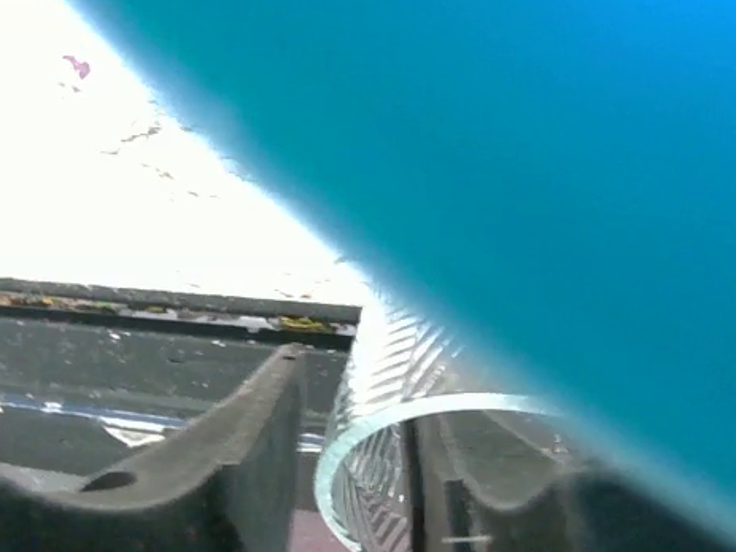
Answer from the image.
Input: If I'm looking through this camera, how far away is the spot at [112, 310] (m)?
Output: It's roughly 0.276 metres from the lens.
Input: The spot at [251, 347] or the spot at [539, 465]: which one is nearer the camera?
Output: Going with the spot at [539, 465].
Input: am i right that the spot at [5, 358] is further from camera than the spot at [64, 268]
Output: Yes
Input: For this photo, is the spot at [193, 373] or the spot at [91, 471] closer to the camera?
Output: The closer one is the spot at [193, 373].
